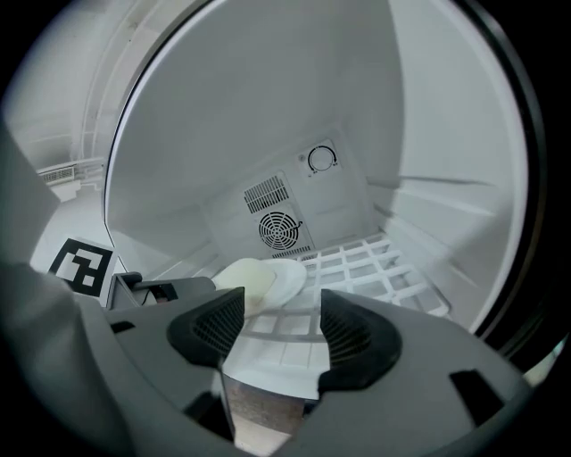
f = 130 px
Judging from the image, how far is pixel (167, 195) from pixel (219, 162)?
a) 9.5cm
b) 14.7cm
a
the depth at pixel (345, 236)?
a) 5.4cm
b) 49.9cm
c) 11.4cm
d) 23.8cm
d
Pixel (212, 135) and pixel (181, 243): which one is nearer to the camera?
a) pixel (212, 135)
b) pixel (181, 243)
a
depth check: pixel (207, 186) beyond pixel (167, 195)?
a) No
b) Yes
b
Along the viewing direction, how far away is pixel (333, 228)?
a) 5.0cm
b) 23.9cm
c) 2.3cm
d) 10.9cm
b
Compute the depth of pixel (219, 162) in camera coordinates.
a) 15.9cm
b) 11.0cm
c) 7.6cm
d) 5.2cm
a
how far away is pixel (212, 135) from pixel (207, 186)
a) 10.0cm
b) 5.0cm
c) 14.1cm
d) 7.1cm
c
